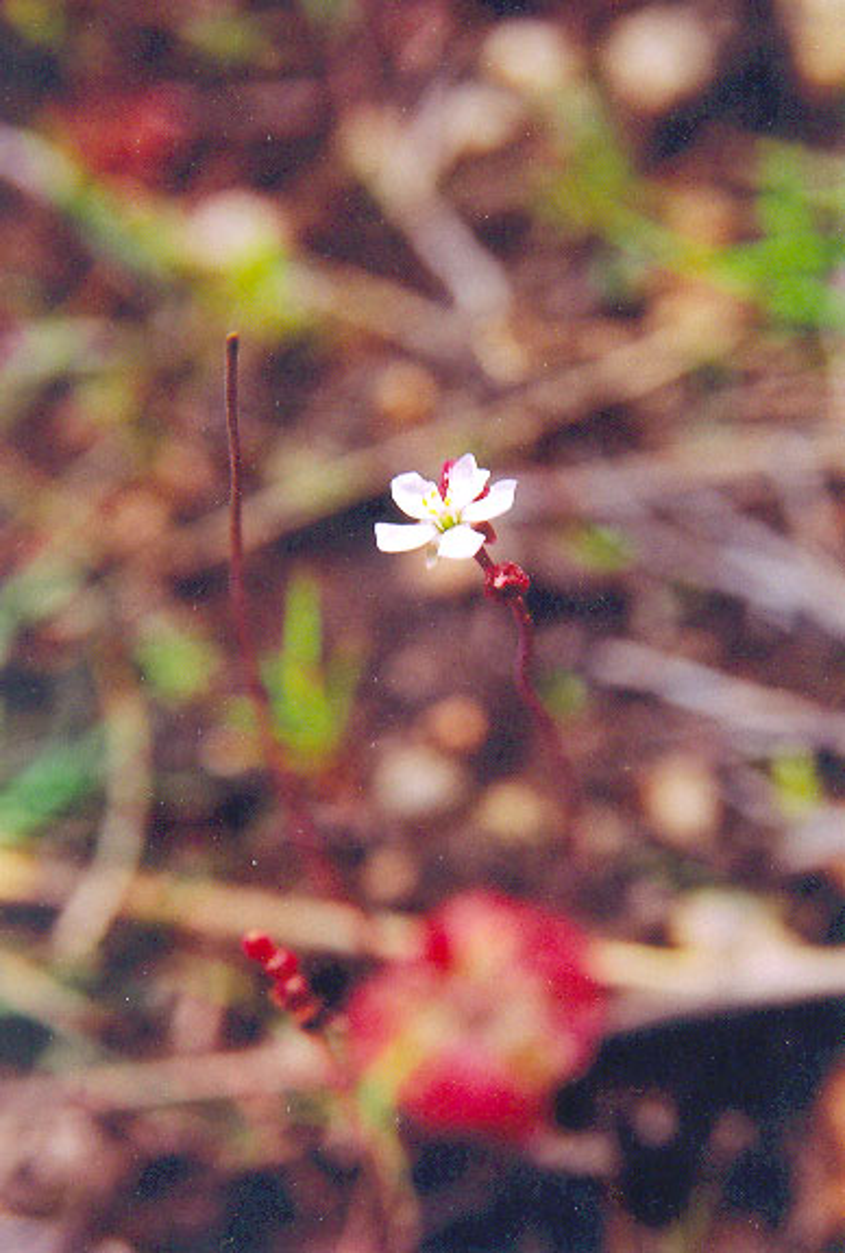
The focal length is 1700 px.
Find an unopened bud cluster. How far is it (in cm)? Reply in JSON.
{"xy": [284, 979], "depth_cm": 10.1}
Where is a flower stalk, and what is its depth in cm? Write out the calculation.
Pixel: (506, 585)
Endpoints: (419, 476), (576, 811)
Size in the image = √((576 − 419)² + (811 − 476)²) = 370 px
True size ≈ 2.2 cm
Distance = focal length × true size ÷ size in the image = 1700 × 2.2 ÷ 370 = 10.1 cm
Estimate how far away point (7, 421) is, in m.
0.151
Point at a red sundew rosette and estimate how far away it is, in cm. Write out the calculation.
Pixel: (480, 1018)
Endpoints: (384, 1095), (584, 938)
Size in the image = √((584 − 384)² + (1095 − 938)²) = 254 px
True size ≈ 1.8 cm
Distance = focal length × true size ÷ size in the image = 1700 × 1.8 ÷ 254 = 12.0 cm
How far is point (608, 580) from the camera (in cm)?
13.4
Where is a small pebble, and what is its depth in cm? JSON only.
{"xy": [417, 783], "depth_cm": 13.0}
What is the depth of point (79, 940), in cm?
12.7
